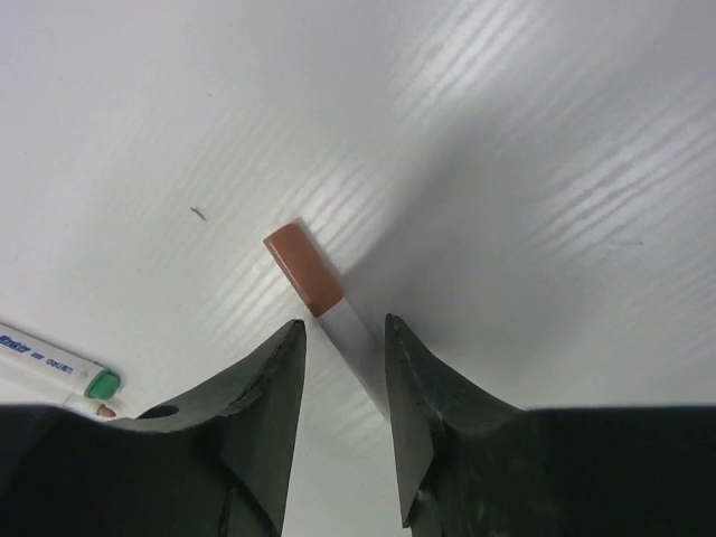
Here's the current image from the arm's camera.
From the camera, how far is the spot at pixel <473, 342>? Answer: 14 cm
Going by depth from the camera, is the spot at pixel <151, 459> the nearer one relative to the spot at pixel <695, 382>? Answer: Yes
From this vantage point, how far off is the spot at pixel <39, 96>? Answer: 15 cm
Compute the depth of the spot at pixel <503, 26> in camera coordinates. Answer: 11 cm
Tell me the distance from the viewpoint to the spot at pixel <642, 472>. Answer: 3 cm
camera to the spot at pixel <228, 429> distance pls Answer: 6 cm
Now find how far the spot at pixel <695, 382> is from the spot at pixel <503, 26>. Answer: 11 cm
